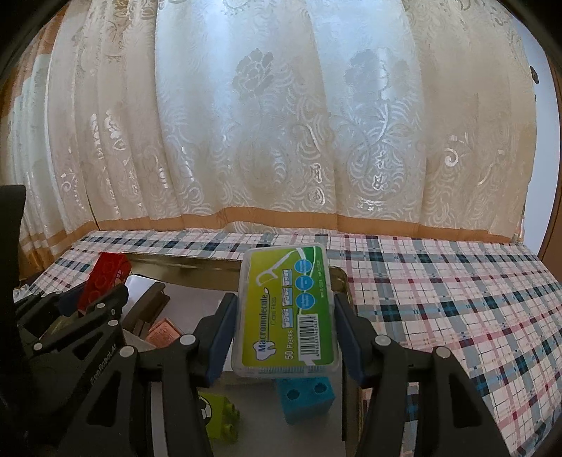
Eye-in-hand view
> At what distance from the camera does the lime green brick at (218, 415) appear?
(A) 0.187 m
(B) 0.094 m
B
> At what distance from the camera does the plaid tablecloth at (457, 299) appear?
(A) 0.098 m
(B) 0.201 m
B
> At what distance from the camera does the pink card at (163, 332) appear?
(A) 0.162 m
(B) 0.107 m
A
> At what distance from the camera does the green label at (286, 313) appear?
(A) 0.103 m
(B) 0.205 m
(C) 0.051 m
A
> At what distance from the camera does pixel (334, 151) appear?
(A) 0.188 m
(B) 0.291 m
B
> At what distance from the camera does the blue brick at (306, 397) appear?
(A) 0.099 m
(B) 0.179 m
A
